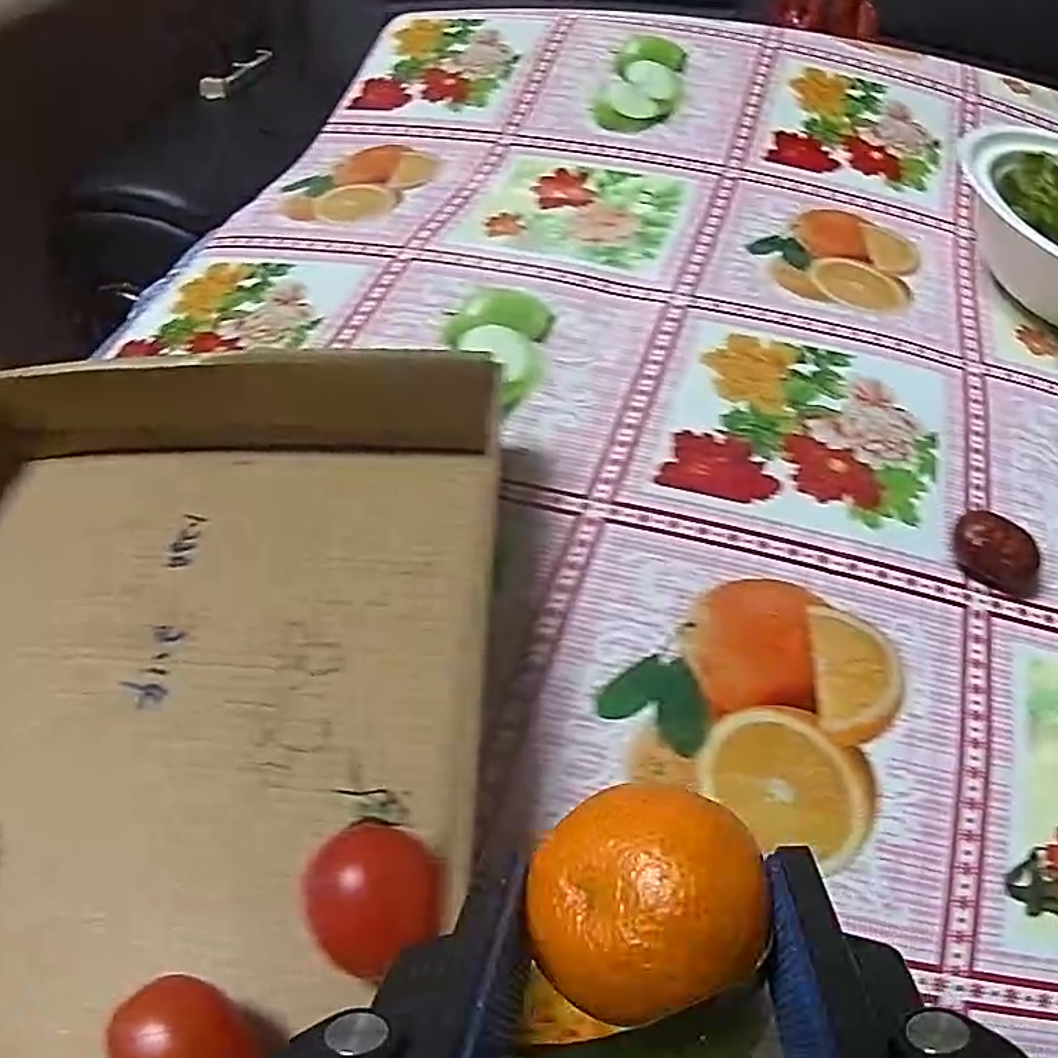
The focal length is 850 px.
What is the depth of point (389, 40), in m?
0.416
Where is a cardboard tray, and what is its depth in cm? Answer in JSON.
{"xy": [164, 633], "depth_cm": 22.2}
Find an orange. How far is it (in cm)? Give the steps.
Position in the image: (649, 901)
Opposite edges: (525, 907), (768, 907)
Apparent span = 768 - 525 = 243 px
True span ≈ 3.2 cm
Distance = focal length * true span / apparent span = 850 * 3.2 / 243 = 11.2 cm
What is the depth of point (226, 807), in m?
0.194
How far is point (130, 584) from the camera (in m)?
0.230
